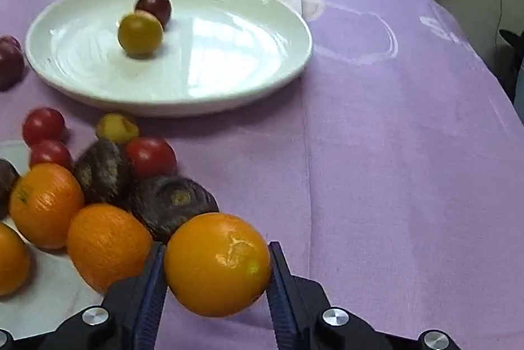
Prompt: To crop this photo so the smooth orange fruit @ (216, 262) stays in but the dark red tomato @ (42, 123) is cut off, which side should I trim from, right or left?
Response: Left.

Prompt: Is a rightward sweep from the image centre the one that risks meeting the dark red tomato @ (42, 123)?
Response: No.

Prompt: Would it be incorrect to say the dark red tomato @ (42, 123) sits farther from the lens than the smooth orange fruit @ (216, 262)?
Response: No.

